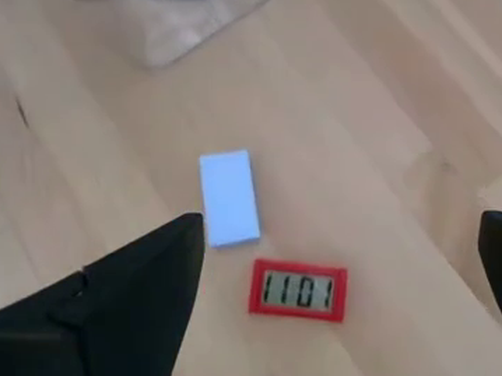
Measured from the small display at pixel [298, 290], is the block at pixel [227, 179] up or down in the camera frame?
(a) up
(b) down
(a)
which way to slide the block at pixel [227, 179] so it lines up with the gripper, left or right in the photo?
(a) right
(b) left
(a)
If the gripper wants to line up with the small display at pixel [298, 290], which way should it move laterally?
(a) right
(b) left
(b)
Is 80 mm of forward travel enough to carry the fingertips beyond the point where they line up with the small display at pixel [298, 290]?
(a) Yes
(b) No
(b)
